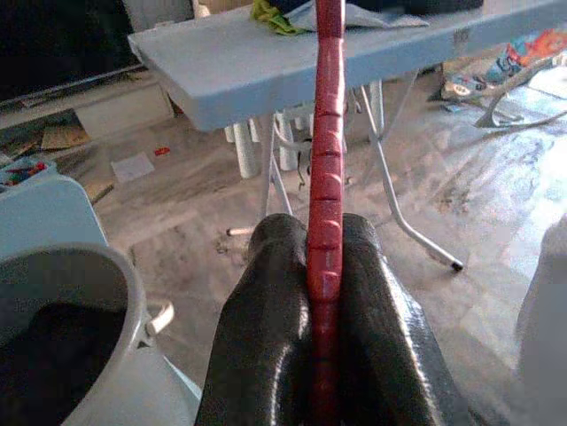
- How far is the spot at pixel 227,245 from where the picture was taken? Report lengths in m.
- Around 1.293 metres.
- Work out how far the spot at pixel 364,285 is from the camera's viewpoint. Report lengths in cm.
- Roughly 6.3 centimetres from the viewpoint.
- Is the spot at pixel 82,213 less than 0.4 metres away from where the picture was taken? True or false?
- false
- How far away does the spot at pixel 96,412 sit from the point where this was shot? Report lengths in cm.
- That's 27.6 centimetres.
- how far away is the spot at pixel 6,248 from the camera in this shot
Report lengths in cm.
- About 49.1 centimetres.
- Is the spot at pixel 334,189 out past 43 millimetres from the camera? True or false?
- true
